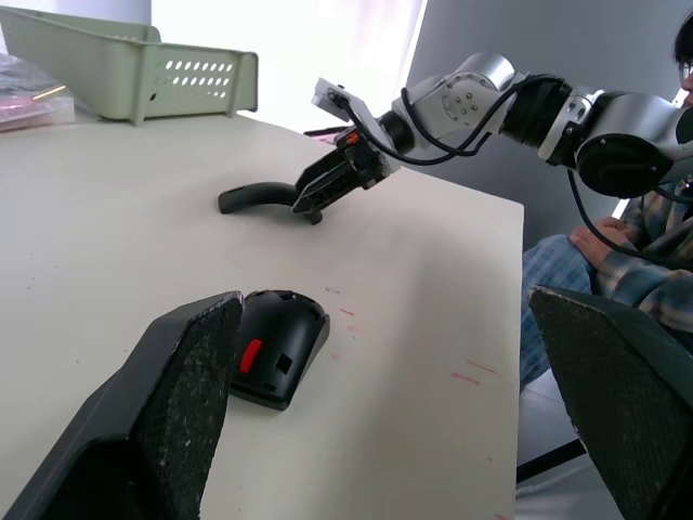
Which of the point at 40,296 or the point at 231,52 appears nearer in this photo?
the point at 40,296

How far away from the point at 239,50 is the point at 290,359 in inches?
25.32

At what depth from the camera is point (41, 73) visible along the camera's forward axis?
21.79 inches

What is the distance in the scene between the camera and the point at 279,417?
0.733ft

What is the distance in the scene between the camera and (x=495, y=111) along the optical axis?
0.38 metres

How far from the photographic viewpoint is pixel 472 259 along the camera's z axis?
1.533 ft

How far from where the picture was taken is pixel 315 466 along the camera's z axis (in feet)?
0.67

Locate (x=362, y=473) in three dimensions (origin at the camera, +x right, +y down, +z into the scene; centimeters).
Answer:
(0.6, 10.1, 20.6)

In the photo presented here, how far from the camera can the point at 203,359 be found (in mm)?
76

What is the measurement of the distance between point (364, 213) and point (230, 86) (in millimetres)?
406

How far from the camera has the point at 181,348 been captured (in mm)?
68

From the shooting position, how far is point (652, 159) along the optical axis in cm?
33.1

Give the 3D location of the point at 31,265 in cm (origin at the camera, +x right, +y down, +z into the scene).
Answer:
(-21.4, 0.1, 28.4)

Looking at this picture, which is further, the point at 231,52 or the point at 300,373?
the point at 231,52

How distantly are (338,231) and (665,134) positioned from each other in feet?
0.96

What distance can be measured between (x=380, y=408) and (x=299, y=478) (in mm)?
66

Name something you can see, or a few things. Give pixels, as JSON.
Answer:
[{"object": "seated person", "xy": [650, 261]}]

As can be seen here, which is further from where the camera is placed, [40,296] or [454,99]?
[454,99]
